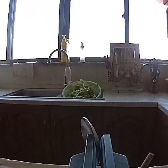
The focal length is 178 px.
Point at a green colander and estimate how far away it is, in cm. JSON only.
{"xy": [82, 90], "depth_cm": 139.8}
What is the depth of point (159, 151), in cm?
100.6
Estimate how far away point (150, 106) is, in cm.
111.5
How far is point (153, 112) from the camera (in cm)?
111.9
